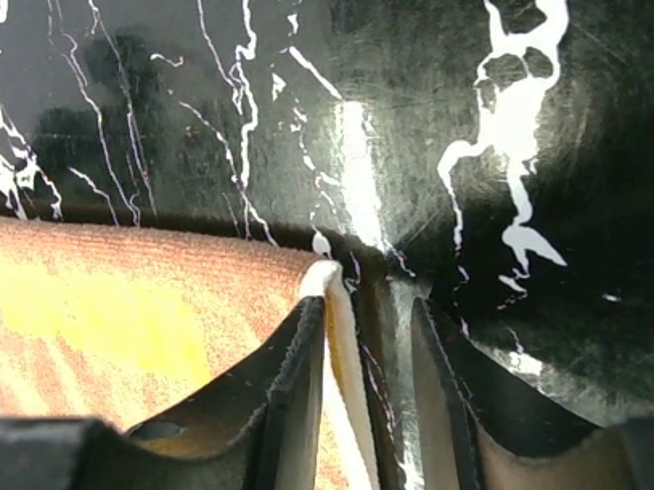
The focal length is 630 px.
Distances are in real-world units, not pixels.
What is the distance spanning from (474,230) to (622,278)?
3.2 cm

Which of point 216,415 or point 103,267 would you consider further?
point 103,267

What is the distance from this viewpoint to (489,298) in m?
0.139

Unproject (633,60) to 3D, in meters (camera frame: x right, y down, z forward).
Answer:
(0.052, -0.031, 0.102)

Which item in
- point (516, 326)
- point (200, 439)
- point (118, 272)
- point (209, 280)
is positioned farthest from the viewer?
point (118, 272)

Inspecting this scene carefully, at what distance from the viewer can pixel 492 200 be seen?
0.423 feet

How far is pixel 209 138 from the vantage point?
0.177 m

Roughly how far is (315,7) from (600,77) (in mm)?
64

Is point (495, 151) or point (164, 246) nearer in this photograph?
point (495, 151)

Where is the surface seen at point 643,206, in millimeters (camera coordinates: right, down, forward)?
(58, -7, 110)

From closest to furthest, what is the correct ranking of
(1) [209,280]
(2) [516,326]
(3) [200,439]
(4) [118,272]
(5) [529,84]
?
(3) [200,439] < (5) [529,84] < (2) [516,326] < (1) [209,280] < (4) [118,272]

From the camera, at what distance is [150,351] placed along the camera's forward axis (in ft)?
0.721

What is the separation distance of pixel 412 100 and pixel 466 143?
0.015 m

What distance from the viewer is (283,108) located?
15.6 cm

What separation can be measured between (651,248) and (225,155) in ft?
0.364

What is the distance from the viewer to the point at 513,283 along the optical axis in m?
0.133

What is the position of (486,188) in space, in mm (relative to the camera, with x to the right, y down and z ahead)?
(33, -12, 129)

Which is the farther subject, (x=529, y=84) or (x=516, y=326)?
(x=516, y=326)

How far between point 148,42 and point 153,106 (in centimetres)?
1.9

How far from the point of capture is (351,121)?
0.144 metres

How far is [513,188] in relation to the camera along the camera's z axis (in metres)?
0.125

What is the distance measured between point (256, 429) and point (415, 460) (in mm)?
110

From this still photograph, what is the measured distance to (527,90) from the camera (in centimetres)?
11.6
